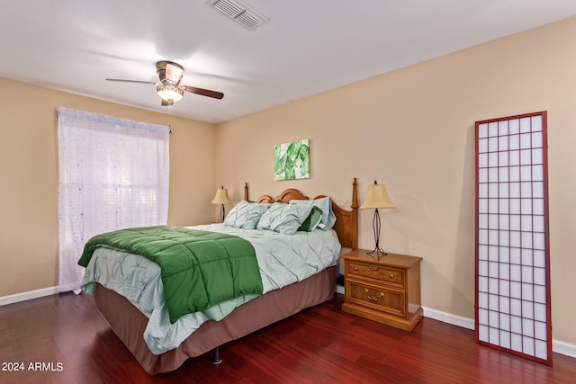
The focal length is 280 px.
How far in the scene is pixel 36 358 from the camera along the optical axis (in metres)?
2.10

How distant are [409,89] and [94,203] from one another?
410cm

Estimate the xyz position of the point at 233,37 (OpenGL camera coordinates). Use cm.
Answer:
(-46, 130, -235)

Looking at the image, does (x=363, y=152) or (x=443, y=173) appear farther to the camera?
(x=363, y=152)

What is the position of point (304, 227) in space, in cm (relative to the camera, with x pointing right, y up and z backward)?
(19, -41, -316)

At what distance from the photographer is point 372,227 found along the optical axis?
124 inches

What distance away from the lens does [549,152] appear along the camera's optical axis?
216 centimetres

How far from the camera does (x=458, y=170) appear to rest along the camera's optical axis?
2.58 m

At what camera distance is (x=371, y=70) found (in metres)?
3.00

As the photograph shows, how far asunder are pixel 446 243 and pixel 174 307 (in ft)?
7.83

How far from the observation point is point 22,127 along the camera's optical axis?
3.27 metres

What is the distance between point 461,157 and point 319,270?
1736 mm

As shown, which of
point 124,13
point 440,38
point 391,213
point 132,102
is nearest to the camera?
point 124,13

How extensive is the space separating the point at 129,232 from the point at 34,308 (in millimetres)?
1496

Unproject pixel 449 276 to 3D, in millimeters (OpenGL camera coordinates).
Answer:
(1510, -791, -2619)

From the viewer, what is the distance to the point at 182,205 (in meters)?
4.79

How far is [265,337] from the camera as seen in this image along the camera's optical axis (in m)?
2.38

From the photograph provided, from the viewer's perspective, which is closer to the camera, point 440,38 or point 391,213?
point 440,38

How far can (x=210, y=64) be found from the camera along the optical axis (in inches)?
111

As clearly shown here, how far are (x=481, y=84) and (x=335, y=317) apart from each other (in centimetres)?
254

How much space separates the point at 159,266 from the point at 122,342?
3.24 feet

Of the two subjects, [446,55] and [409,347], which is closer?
[409,347]

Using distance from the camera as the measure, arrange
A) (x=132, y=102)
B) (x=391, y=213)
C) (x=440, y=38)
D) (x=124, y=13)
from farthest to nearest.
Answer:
(x=132, y=102) > (x=391, y=213) > (x=440, y=38) > (x=124, y=13)
